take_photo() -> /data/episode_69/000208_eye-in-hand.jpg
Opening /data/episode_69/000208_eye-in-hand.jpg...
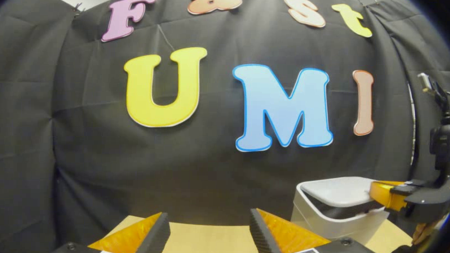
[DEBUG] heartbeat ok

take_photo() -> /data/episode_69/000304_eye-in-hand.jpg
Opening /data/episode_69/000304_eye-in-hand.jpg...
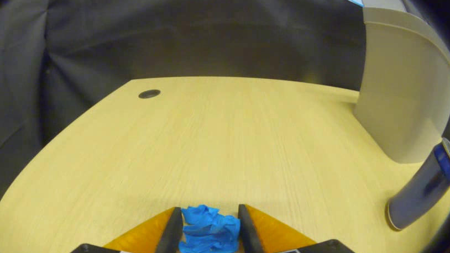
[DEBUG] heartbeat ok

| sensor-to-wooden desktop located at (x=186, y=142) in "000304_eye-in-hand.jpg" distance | 26.1 centimeters |
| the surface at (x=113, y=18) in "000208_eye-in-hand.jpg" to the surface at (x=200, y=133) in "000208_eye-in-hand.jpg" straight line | 89.8 centimeters |
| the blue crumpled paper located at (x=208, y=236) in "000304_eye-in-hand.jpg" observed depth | 11.6 centimeters |
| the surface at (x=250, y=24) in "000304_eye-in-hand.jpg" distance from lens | 42.5 centimeters |
